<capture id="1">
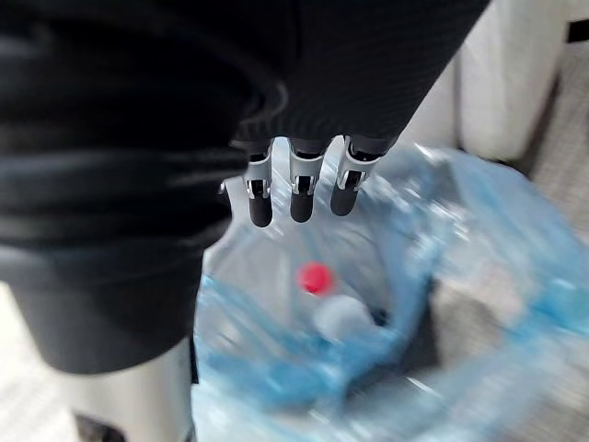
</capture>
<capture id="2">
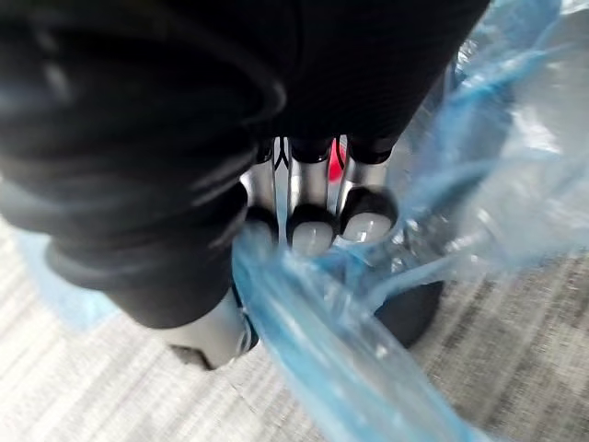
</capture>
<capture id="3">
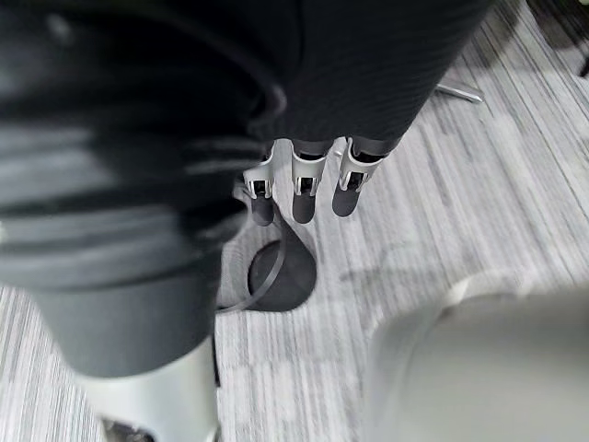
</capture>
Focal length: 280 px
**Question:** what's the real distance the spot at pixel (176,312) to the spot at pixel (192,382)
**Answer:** Approximately 2cm.

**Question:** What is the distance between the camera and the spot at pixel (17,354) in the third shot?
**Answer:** Approximately 96cm.

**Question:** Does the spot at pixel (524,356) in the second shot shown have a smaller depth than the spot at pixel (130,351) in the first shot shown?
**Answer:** No.

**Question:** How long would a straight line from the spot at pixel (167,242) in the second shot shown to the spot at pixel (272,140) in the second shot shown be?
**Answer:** Approximately 5cm.

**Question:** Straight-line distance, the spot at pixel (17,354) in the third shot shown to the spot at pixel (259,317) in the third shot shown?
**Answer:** Approximately 96cm.

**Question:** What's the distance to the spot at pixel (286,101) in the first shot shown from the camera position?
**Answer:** Approximately 7cm.

